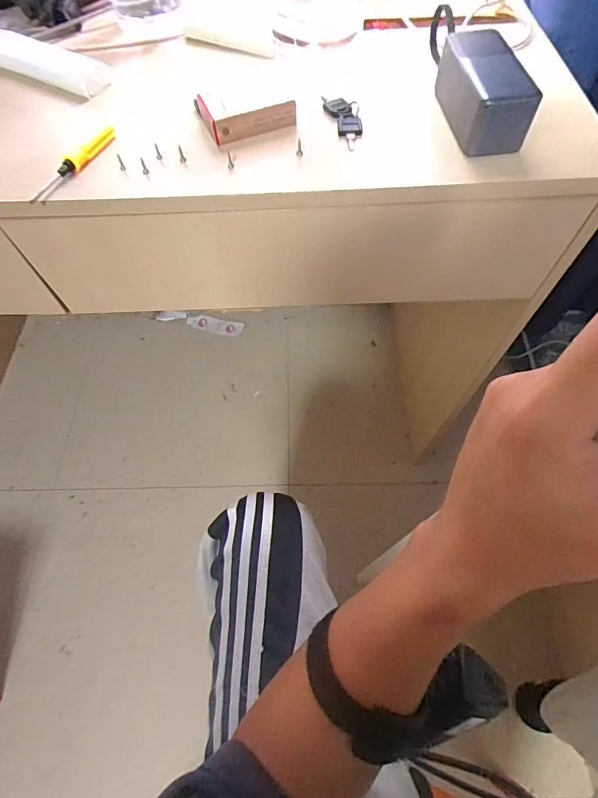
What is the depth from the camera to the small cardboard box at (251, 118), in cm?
42.4
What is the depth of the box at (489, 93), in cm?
39.2
